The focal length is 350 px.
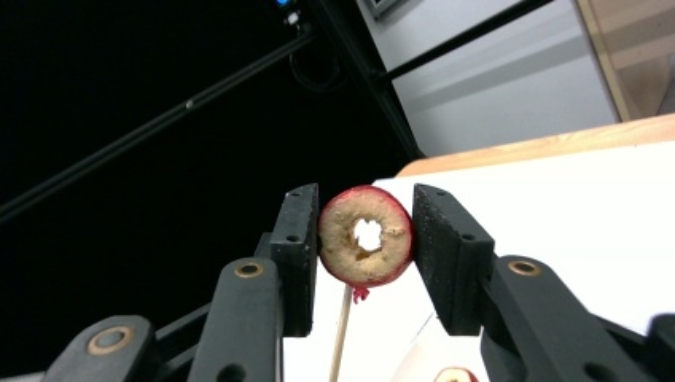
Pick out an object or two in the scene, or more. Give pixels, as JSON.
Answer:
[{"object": "cored red fruit slice", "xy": [366, 236]}]

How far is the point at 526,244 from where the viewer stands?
1.018 ft

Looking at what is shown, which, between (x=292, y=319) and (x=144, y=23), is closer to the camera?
(x=292, y=319)

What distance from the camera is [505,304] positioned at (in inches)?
2.44

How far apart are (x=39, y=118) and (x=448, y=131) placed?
5.542ft

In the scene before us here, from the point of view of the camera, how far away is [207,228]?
4.431 ft

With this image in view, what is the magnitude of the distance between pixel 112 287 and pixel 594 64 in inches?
74.58

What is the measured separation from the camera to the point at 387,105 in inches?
66.17

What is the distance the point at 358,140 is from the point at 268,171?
484mm

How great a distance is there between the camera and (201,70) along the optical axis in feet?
4.388

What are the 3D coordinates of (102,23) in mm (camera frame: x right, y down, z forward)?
(-805, -577, 1180)

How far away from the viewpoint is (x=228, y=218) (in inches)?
54.64

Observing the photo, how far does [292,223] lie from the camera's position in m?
0.080

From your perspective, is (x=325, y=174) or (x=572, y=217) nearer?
(x=572, y=217)

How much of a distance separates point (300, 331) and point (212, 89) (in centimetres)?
142.1

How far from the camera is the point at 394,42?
5.628 ft

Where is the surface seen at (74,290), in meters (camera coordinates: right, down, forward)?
(-0.881, 0.335, 1.150)

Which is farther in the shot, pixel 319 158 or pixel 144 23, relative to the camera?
pixel 319 158
